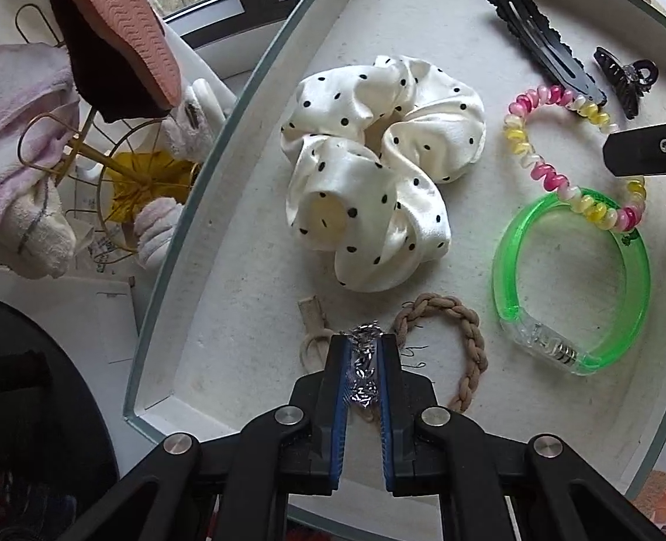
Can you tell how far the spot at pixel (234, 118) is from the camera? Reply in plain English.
About 12.3 cm.

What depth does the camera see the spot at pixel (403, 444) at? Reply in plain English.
I'd estimate 7.0 cm.

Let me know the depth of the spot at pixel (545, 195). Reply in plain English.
The spot at pixel (545, 195) sits about 13.3 cm away.

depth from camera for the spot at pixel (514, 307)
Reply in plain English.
Approximately 11.9 cm.

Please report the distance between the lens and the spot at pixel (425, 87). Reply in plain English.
Estimated at 13.4 cm.

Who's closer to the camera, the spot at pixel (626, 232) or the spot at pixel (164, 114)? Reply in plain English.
Closer: the spot at pixel (626, 232)

